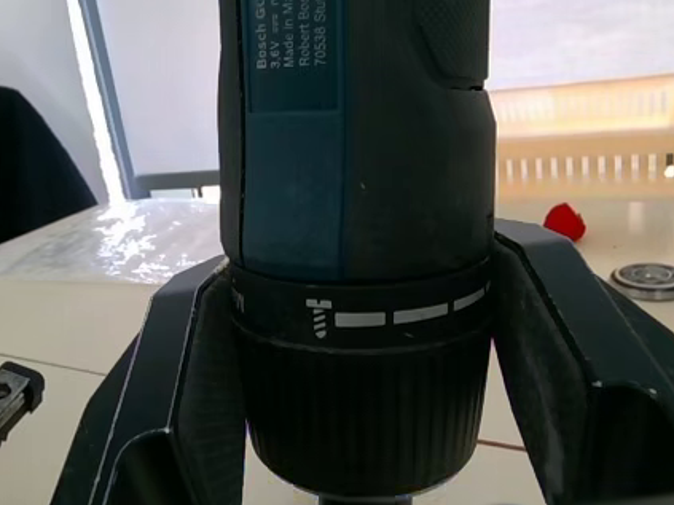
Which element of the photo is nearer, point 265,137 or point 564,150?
point 265,137

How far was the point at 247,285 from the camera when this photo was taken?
0.084 metres

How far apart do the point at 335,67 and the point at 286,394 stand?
44mm

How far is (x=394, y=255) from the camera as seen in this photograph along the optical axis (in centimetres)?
7.7

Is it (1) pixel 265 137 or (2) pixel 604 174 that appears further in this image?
(2) pixel 604 174

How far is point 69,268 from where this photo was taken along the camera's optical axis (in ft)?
1.853

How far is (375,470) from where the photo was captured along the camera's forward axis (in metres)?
0.089

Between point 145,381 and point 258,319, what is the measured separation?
20mm

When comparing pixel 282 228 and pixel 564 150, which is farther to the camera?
pixel 564 150

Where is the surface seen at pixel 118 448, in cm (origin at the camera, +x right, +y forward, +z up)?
(-2.2, 6.1, -2.0)

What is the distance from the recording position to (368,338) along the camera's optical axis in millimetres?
80

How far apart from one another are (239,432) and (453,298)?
0.118 feet

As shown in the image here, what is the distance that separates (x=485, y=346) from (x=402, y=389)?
0.016m

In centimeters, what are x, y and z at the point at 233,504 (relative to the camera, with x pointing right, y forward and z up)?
(-1.3, 7.8, -3.2)

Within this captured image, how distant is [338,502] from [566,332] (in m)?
0.044

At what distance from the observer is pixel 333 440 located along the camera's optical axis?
0.284ft

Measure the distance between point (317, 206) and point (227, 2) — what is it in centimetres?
2.9

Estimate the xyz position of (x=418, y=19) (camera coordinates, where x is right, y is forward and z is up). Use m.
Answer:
(0.009, 0.072, 0.027)

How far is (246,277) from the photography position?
8.4cm

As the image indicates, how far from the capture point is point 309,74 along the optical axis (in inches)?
2.89

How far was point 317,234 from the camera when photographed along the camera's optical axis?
0.077m
